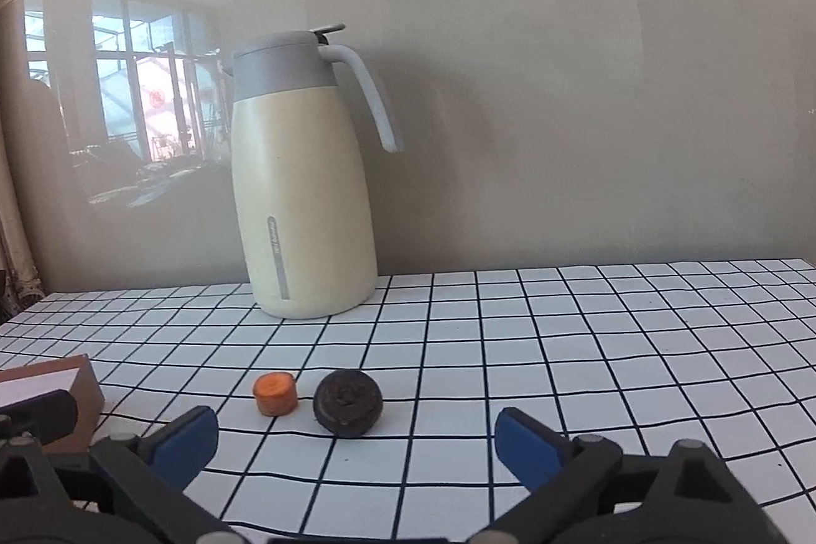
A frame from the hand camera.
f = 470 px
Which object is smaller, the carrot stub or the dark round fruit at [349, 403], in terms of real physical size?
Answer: carrot stub
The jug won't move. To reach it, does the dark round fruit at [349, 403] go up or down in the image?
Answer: up
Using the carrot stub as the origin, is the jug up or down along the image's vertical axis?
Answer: up
